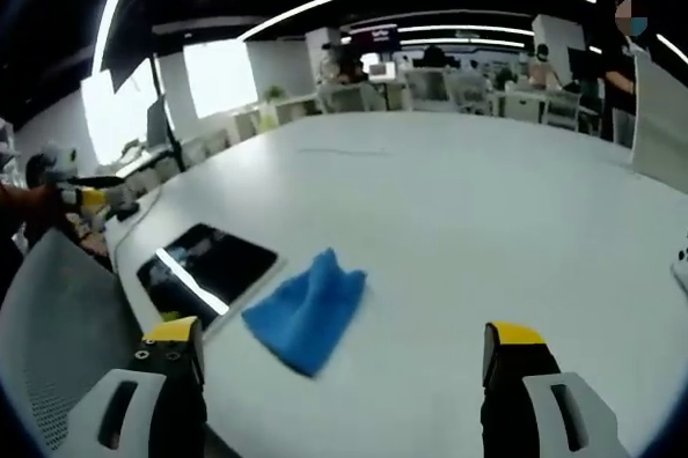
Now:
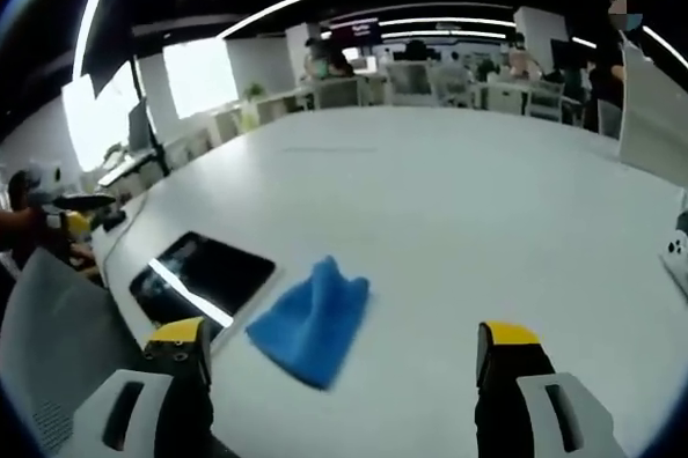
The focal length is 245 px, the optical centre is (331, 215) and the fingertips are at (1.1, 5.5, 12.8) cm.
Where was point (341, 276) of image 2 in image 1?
[338, 268]
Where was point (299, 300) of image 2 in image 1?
[296, 289]
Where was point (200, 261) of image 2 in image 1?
[207, 251]
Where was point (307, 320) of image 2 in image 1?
[302, 309]
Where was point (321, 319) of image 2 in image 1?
[315, 308]
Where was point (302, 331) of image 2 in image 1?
[296, 319]
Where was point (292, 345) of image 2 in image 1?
[285, 332]
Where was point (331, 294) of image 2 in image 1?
[328, 285]
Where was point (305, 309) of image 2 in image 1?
[300, 297]
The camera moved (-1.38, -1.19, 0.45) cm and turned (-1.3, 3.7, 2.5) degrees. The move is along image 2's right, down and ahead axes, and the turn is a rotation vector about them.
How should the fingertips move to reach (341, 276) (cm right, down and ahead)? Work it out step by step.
Same point in image 1: (338, 268)
Lens distortion: too large to triangulate
Depth ≈ 22.9 cm
Right of the camera ≈ 0.9 cm
Down from the camera ≈ 5.9 cm
Offset = (right, down, depth) - fingertips = (0.9, 5.9, 22.9) - (1.1, 5.5, 12.8) = (-0.2, 0.4, 10.1) cm
Between the fingers? no
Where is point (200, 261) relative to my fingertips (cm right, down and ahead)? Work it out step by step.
Same point in image 1: (207, 251)
Lens distortion: too large to triangulate
Depth ≈ 30.4 cm
Right of the camera ≈ -18.3 cm
Down from the camera ≈ 6.6 cm
Offset = (right, down, depth) - fingertips = (-18.3, 6.6, 30.4) - (1.1, 5.5, 12.8) = (-19.4, 1.1, 17.6) cm
Between the fingers? no
